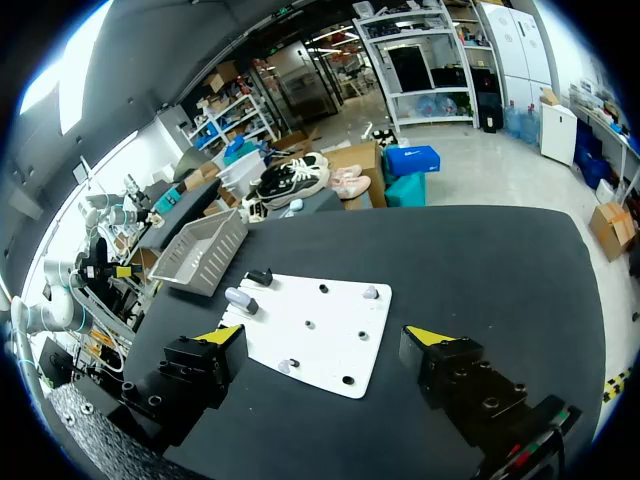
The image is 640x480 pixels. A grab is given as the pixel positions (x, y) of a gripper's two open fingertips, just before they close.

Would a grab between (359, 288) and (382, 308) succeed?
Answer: Yes

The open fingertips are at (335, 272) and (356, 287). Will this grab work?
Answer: No

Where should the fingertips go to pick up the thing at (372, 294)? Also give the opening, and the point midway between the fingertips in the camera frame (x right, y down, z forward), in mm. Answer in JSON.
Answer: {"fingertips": [[350, 303], [392, 287]], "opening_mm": 63, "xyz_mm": [64, 61, 278]}

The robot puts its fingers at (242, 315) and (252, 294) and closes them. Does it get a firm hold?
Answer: Yes

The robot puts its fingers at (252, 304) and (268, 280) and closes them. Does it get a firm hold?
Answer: No

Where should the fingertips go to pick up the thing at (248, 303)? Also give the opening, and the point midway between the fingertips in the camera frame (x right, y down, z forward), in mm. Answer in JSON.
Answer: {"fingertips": [[239, 315], [251, 292]], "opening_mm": 47, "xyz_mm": [-139, 92, 344]}

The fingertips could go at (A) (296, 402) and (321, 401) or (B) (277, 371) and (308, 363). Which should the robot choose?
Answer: B

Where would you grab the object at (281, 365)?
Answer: [[275, 362], [313, 376]]

